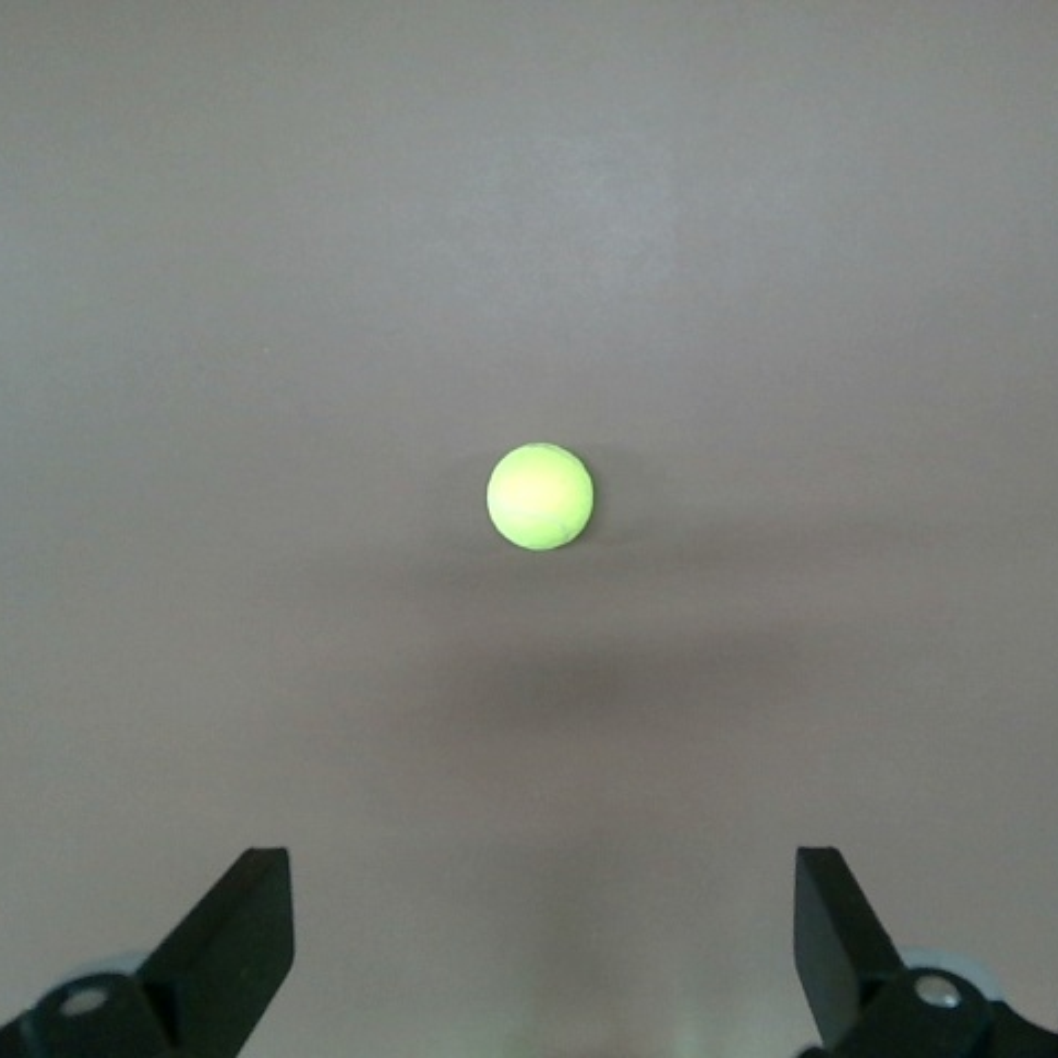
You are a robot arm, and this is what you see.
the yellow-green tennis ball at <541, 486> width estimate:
6 centimetres.
